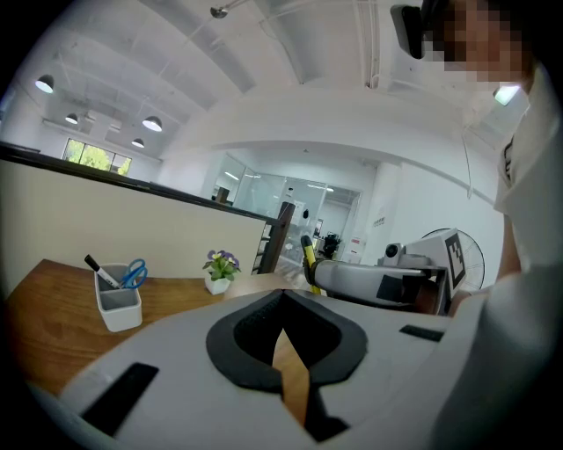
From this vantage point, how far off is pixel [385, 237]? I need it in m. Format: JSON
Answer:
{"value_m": 1.286}
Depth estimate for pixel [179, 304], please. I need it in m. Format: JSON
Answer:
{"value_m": 0.278}
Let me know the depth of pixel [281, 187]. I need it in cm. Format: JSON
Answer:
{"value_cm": 373.8}
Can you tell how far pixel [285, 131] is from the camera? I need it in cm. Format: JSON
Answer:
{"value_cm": 177.0}
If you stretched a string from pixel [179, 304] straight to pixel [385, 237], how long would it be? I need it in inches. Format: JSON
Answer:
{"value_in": 70.2}
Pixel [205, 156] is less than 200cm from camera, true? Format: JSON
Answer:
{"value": false}
